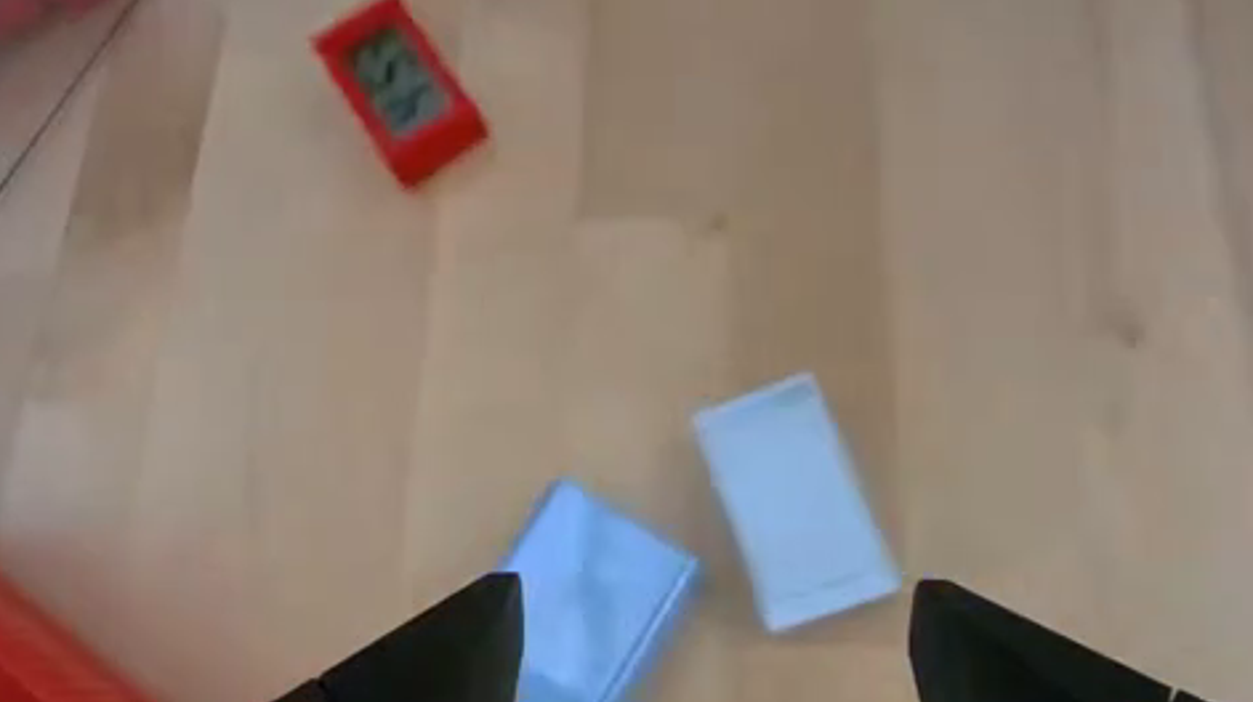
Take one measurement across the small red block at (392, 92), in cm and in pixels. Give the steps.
Real size ≈ 3.3 cm
Edge pixels: (359, 115), (441, 61)
Apparent size = √((441 - 359)² + (115 - 61)²) = 98 px
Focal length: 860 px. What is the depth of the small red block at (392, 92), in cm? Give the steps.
Distance = focal length · real size / apparent size = 860 · 3.3 / 98 = 29.0 cm
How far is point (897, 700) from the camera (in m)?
0.218
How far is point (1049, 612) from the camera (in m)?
0.218
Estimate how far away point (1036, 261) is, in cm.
24.6
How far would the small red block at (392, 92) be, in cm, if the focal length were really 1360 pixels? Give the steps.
Distance = focal length · real size / apparent size = 1360 · 3.3 / 98 = 45.8 cm
